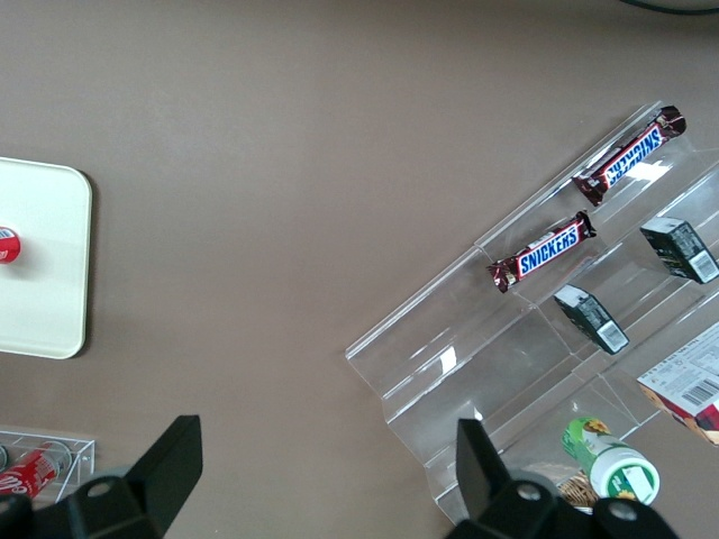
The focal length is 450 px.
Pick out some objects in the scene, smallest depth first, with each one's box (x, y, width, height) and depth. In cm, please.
small black box: [554, 285, 75, 70], 46.2 cm
snickers chocolate bar: [488, 211, 107, 82], 52.9 cm
clear plastic bin: [540, 230, 162, 129], 59.6 cm
clear plastic display rack: [346, 102, 373, 420], 59.8 cm
clear plastic bin: [347, 247, 183, 174], 60.3 cm
clear plastic bin: [388, 309, 192, 155], 61.4 cm

